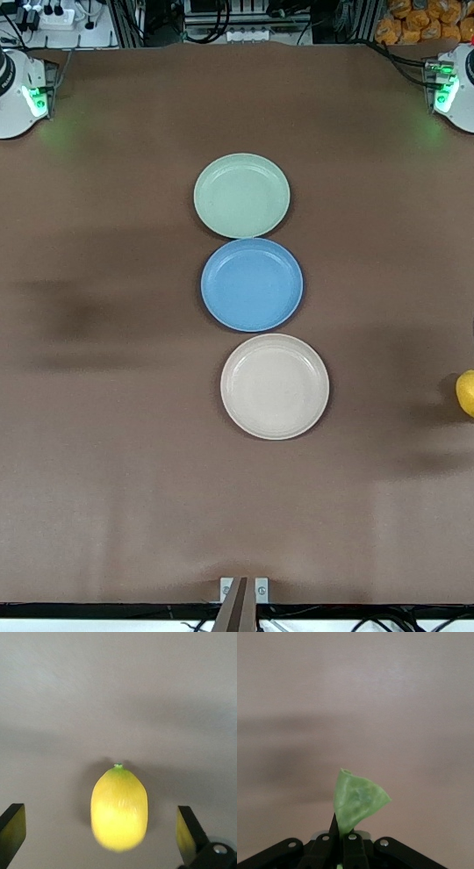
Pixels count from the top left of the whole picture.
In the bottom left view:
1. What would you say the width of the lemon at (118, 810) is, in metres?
0.061 m
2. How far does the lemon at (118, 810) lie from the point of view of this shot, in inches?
10.2 in
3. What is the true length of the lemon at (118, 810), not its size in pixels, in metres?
0.091 m
